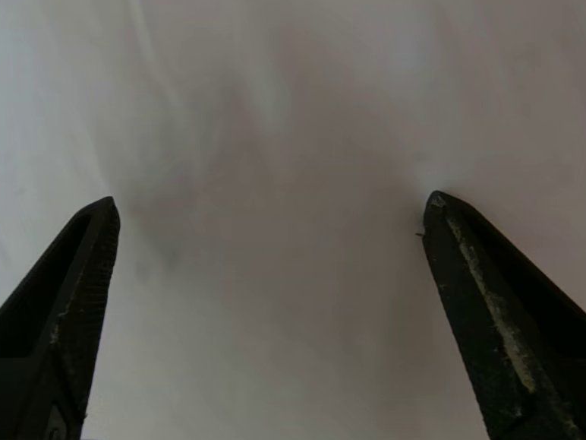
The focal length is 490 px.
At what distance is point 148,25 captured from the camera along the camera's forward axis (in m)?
0.297

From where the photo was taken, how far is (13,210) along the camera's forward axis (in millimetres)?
340

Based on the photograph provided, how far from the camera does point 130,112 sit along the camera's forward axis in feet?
1.009

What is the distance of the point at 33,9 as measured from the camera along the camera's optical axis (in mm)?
325

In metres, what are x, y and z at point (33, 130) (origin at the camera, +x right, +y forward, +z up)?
(-0.187, 0.332, 0.065)

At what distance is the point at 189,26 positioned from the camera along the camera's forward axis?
0.944ft

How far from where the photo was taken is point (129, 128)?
1.013 feet

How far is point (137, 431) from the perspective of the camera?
328 millimetres

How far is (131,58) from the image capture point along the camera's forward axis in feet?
0.995

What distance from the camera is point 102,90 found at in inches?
12.27

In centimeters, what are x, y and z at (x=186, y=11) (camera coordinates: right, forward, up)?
(-6.4, 28.9, 12.5)
